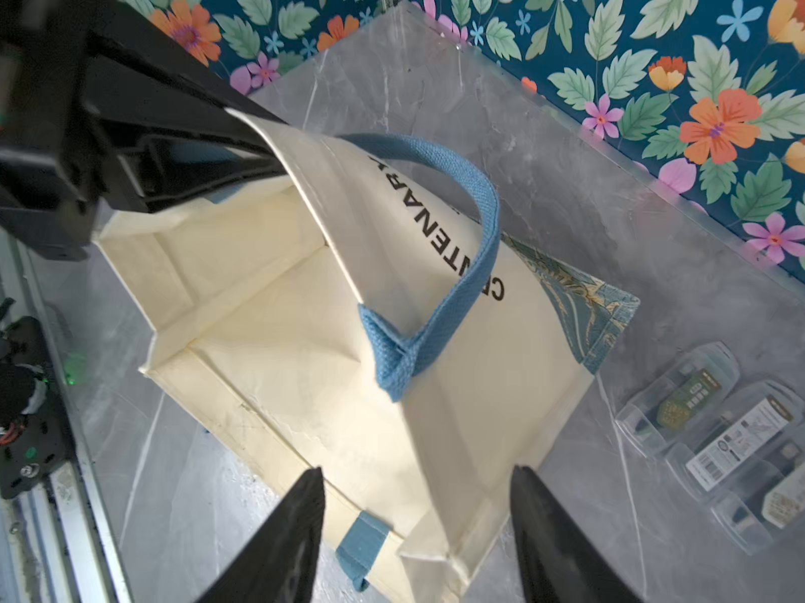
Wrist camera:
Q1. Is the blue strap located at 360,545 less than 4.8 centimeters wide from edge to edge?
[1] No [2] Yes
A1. 2

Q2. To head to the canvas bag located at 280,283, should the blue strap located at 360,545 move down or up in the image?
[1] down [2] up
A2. 2

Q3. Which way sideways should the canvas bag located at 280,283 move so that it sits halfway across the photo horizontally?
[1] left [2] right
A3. 2

